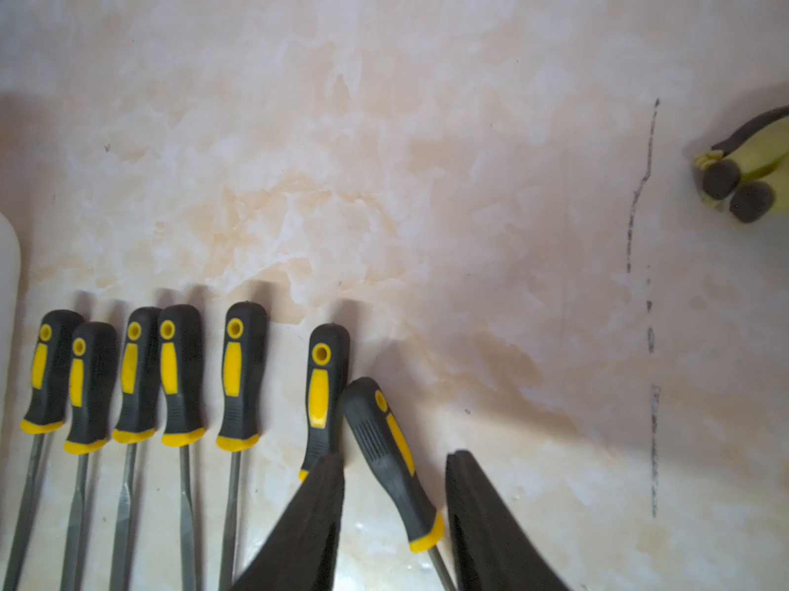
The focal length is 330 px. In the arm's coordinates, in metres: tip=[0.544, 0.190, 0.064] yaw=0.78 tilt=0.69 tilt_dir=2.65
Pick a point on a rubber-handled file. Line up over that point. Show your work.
Rubber-handled file: pixel (375, 420)
Where the gripper would land: (414, 447)
Offset right in the picture ≈ -0.013 m
Offset up in the picture ≈ 0.010 m
Picture right, in the arm's axes = (cos(yaw), sin(yaw)) = (cos(0.78), sin(0.78)) = (0.711, 0.703)
Picture up, in the arm's axes = (-sin(yaw), cos(yaw)) = (-0.703, 0.711)
Move = offset right · picture right + offset up · picture up = -0.013 · (0.711, 0.703) + 0.010 · (-0.703, 0.711) = (-0.016, -0.002) m
Goal = tip + move = (0.544, 0.190) + (-0.016, -0.002) = (0.528, 0.188) m
Distance to move = √((-0.016)² + (-0.002)²) = 0.016 m
Lined up before moving (within 0.02 m)? 0.016 < 0.02, so yes
